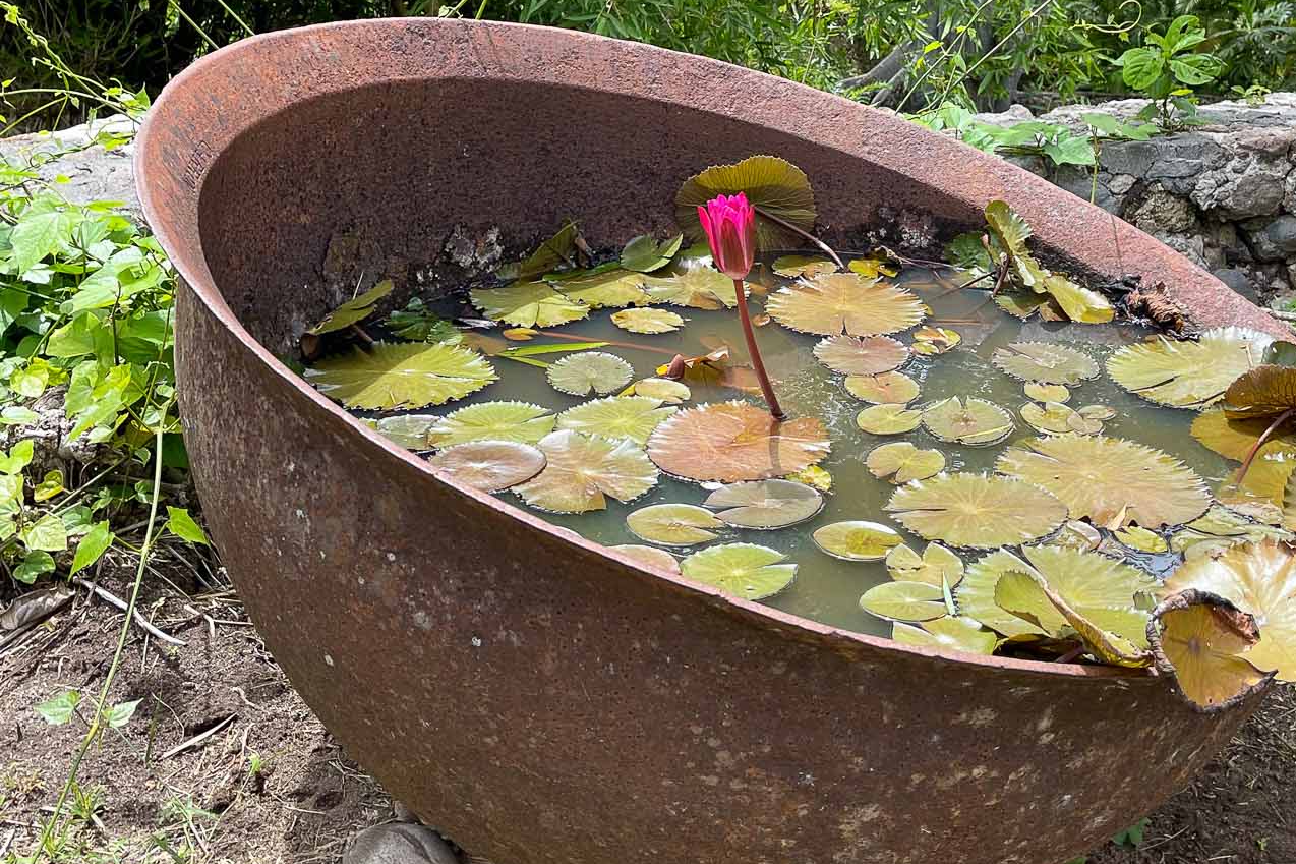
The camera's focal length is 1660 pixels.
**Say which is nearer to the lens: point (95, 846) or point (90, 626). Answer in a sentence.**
Checking point (95, 846) against point (90, 626), the one with less depth is point (95, 846).

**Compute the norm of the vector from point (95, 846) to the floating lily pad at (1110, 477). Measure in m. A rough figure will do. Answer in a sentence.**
Between point (95, 846) and the floating lily pad at (1110, 477), the distance is 1.1 m.

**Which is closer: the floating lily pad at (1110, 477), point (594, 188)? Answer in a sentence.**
From the camera's viewpoint, the closer of the floating lily pad at (1110, 477) and point (594, 188) is the floating lily pad at (1110, 477).

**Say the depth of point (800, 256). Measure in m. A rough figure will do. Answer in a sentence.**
The scene depth at point (800, 256) is 2.1 m.

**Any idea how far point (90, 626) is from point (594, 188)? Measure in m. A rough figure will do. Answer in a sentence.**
distance from point (90, 626) to point (594, 188) is roughly 0.8 m

